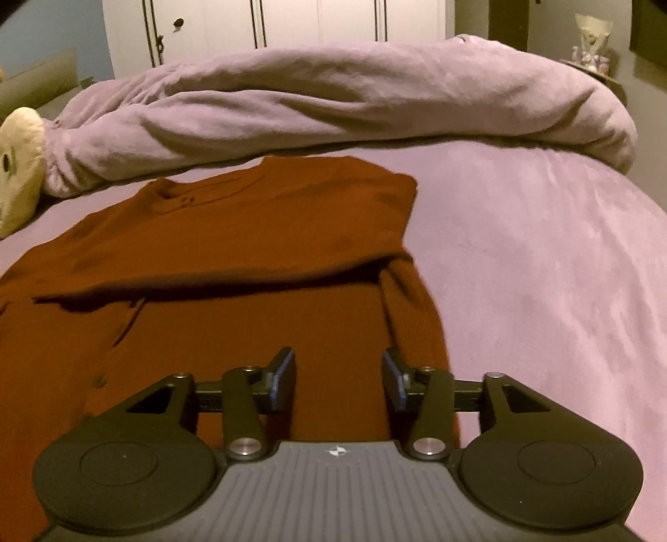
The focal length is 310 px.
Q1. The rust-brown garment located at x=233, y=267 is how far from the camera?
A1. I'd estimate 21.4 centimeters.

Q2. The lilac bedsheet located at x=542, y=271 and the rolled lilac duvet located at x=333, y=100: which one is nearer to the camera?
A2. That's the lilac bedsheet.

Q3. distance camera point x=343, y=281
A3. That's 20.9 centimeters.

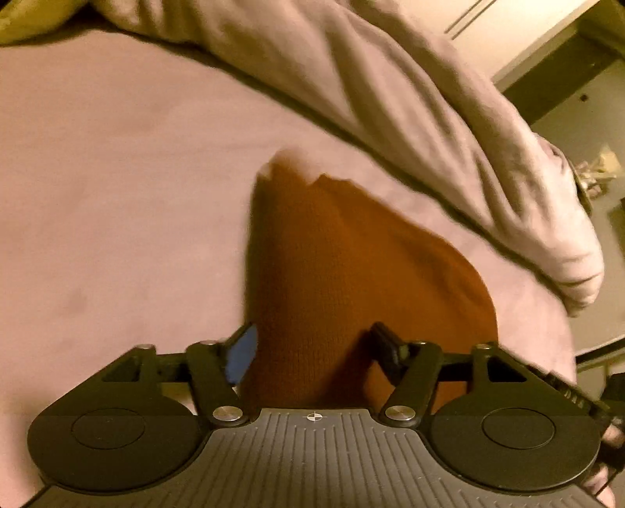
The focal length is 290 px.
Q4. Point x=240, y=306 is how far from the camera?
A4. I'd estimate 17.2 centimeters.

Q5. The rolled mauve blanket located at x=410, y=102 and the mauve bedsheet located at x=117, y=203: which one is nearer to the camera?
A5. That's the mauve bedsheet.

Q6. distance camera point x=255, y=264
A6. That's 19.0 centimeters.

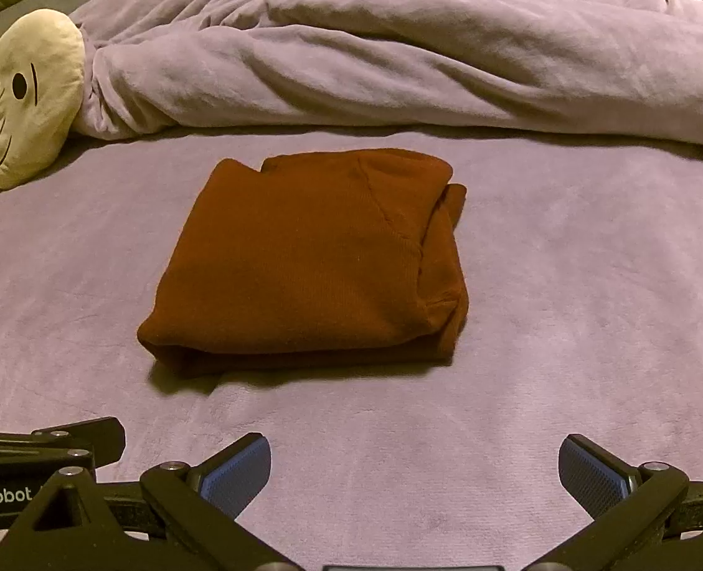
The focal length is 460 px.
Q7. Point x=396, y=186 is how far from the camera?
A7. I'd estimate 37.6 centimeters.

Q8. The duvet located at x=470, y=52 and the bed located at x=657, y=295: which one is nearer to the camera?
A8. That's the bed.

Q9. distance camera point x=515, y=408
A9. That's 27.8 centimeters.

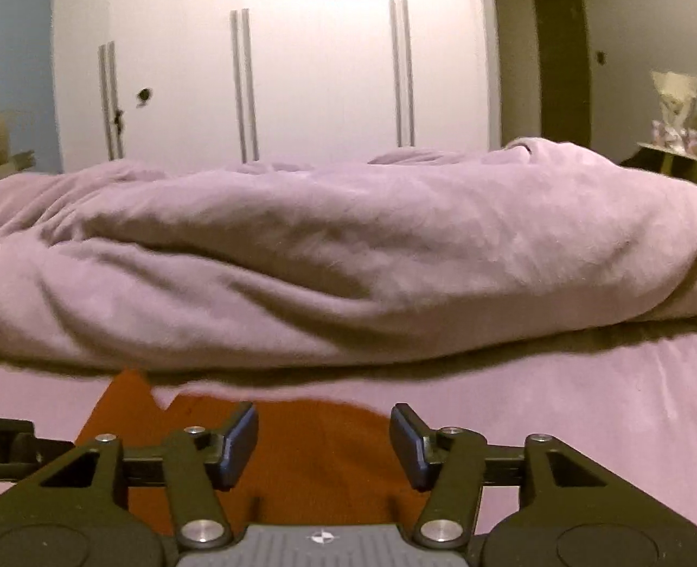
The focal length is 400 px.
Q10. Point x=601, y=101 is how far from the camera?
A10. I'd estimate 241.9 centimeters.

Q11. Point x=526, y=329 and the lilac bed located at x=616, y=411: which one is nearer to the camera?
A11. That's the lilac bed located at x=616, y=411.

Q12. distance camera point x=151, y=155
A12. That's 191.0 centimeters.

